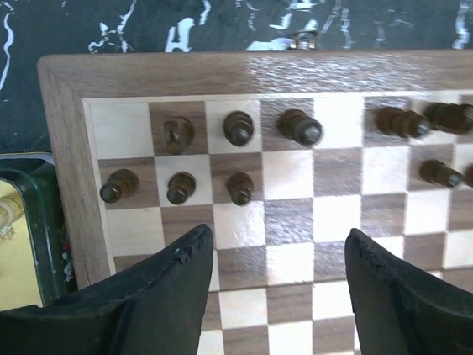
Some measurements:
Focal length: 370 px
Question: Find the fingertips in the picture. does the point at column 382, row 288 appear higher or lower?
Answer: lower

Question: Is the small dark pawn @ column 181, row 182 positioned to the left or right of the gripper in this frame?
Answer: left

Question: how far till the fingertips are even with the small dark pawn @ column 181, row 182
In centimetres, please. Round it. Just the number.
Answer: 5

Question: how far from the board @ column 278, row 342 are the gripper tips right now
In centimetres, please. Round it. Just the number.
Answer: 13

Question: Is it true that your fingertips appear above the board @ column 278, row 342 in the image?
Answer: yes

